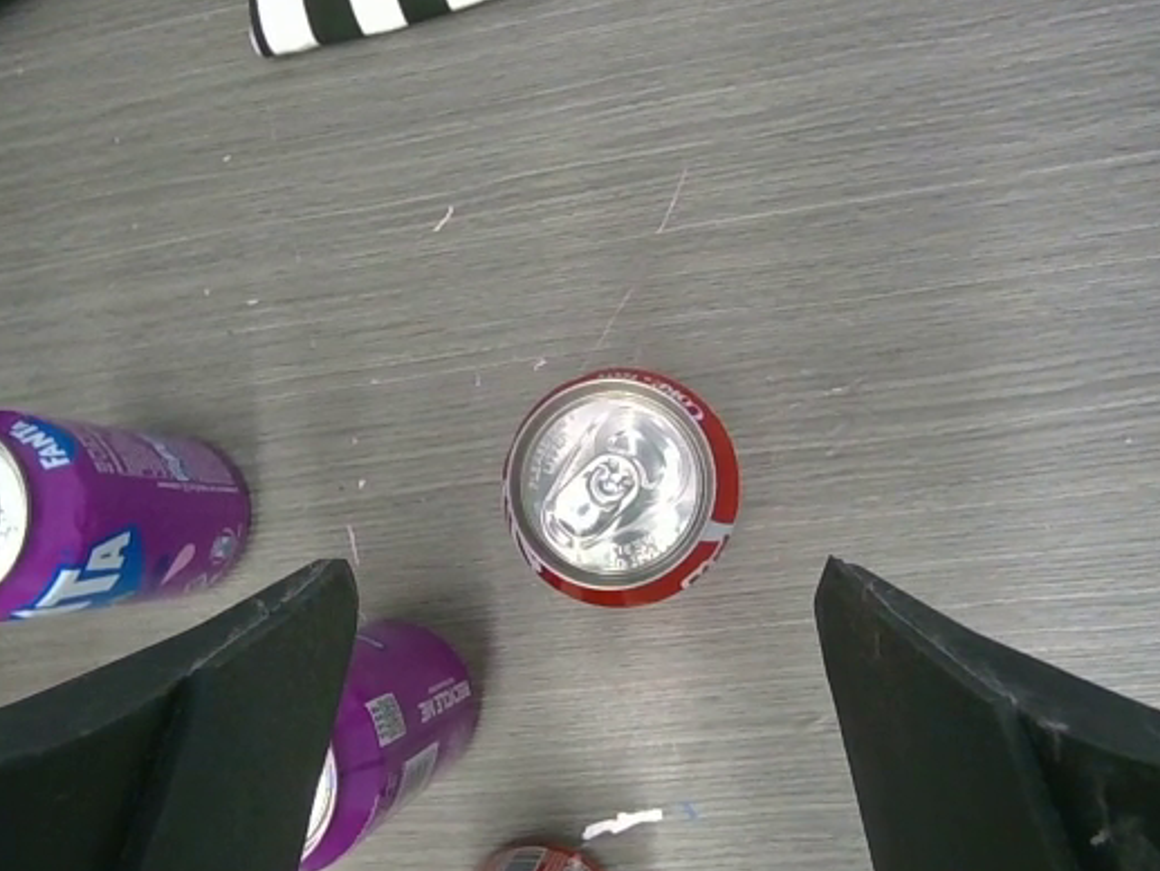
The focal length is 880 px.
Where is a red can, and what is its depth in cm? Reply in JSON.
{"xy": [620, 470], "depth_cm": 22.4}
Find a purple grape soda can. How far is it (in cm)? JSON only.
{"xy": [28, 515], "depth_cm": 25.0}
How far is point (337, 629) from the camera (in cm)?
14.0
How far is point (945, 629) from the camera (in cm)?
11.0
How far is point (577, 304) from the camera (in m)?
0.35
